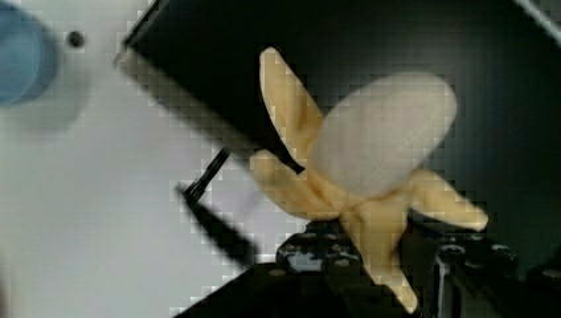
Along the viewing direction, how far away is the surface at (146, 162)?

around 0.483 m

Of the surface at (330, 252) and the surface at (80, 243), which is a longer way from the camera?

the surface at (80, 243)

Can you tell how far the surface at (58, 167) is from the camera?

around 0.493 m

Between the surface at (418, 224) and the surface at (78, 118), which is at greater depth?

the surface at (78, 118)

